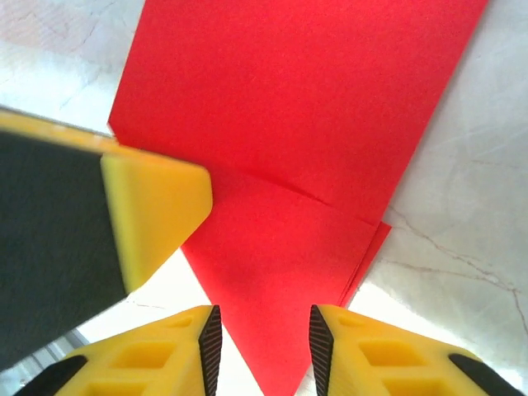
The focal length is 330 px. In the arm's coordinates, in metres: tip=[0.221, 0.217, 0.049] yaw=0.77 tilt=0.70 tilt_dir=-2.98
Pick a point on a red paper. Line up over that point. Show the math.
Red paper: at (265, 280)
Spot straight below the gripper: (322, 283)
Error right in the picture ≈ -0.023 m
Error up in the picture ≈ -0.001 m
Picture right, in the arm's axes = (cos(yaw), sin(yaw)) = (cos(0.77), sin(0.77)) = (0.718, 0.696)
Picture up, in the arm's axes = (-sin(yaw), cos(yaw)) = (-0.696, 0.718)
Move = error right * picture right + error up * picture up = -0.023 * (0.718, 0.696) + (-0.001) * (-0.696, 0.718) = (-0.016, -0.017) m
Goal = tip + move = (0.221, 0.217) + (-0.016, -0.017) = (0.205, 0.200) m
Length of the move = sqrt((-0.016)^2 + (-0.017)^2) = 0.023 m
Lined up before the move (within 0.02 m)? 0.023 >= 0.02, so no
